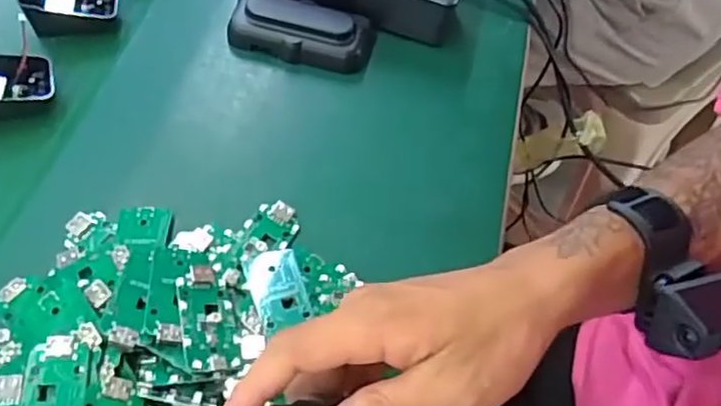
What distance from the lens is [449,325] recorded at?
282mm

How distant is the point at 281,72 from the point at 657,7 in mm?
441

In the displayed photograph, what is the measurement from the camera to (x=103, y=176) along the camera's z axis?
1.514 ft

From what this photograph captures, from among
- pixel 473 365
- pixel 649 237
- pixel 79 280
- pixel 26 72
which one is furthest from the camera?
pixel 26 72

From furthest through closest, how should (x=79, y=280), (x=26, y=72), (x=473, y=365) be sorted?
1. (x=26, y=72)
2. (x=79, y=280)
3. (x=473, y=365)

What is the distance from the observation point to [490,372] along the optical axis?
0.915 feet

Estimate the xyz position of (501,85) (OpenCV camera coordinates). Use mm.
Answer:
(106, -90, 501)

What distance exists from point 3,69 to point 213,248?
211 millimetres

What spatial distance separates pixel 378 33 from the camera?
20.23 inches

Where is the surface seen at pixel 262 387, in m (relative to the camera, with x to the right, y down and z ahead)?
(-0.039, 0.073, 0.272)

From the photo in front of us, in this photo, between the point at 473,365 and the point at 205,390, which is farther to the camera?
the point at 205,390

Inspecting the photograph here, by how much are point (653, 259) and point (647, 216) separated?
2.2 centimetres

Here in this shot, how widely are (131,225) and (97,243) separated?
22 mm

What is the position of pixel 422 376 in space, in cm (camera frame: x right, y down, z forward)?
(2.4, 6.9, 27.8)

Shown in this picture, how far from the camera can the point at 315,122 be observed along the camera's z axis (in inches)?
19.18

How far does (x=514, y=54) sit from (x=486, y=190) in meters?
0.122

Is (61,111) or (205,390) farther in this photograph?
(61,111)

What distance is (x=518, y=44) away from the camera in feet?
1.699

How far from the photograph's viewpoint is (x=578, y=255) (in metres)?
0.321

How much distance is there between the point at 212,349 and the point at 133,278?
0.207 feet

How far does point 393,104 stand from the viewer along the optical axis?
1.622 ft

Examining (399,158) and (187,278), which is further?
(399,158)

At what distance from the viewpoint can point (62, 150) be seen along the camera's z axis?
46.1 cm
